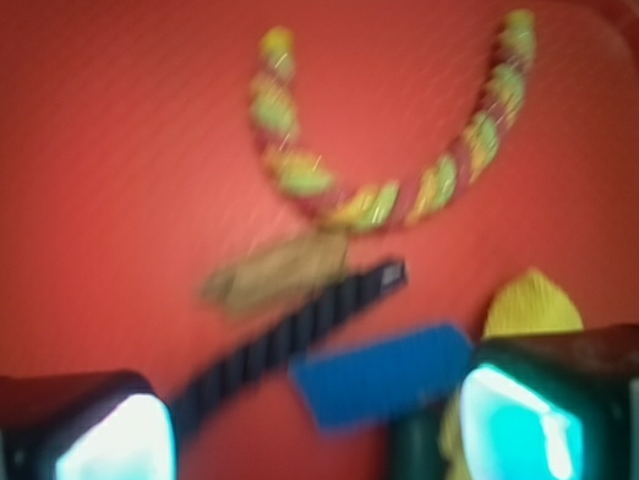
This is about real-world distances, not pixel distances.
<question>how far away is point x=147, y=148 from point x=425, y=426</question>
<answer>16.1 cm</answer>
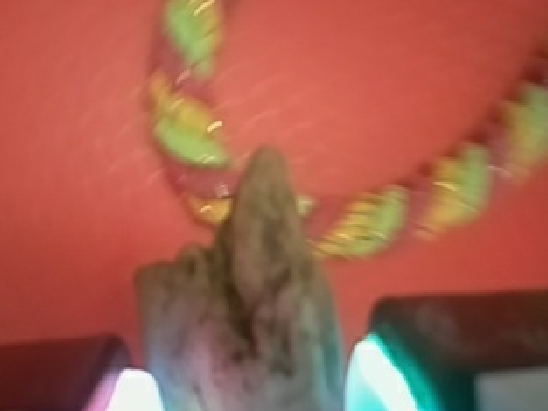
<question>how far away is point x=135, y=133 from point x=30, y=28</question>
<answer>4.3 cm</answer>
